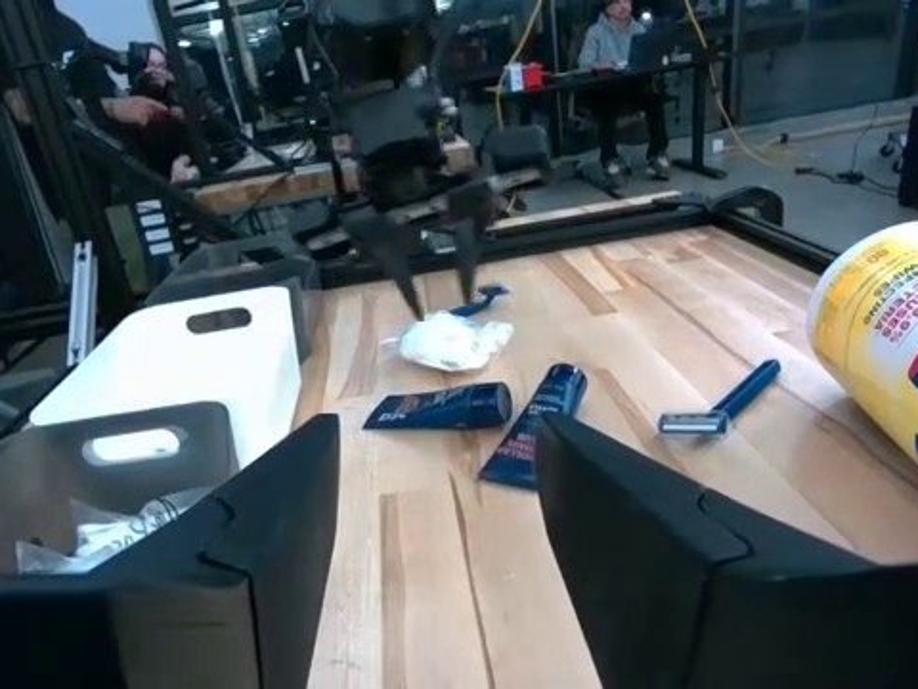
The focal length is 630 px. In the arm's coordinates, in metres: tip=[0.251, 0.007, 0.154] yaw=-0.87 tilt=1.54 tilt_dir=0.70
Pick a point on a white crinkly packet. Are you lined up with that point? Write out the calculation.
White crinkly packet: pixel (450, 343)
Spot straight below the gripper: below the image
Offset right in the image ≈ 0.008 m
Offset up in the image ≈ 0.379 m
Image right, in the arm's axes = (cos(yaw), sin(yaw)) = (cos(-0.87), sin(-0.87)) = (0.645, -0.764)
Image up, in the arm's axes = (-sin(yaw), cos(yaw)) = (0.764, 0.645)
Move = offset right * image right + offset up * image up = 0.008 * (0.645, -0.764) + 0.379 * (0.764, 0.645) = (0.295, 0.238) m
Goal = tip + move = (0.251, 0.007) + (0.295, 0.238) = (0.546, 0.245) m
Distance to move = sqrt(0.295^2 + 0.238^2) = 0.379 m
Lined up (within 0.02 m)? 0.379 >= 0.02, so no
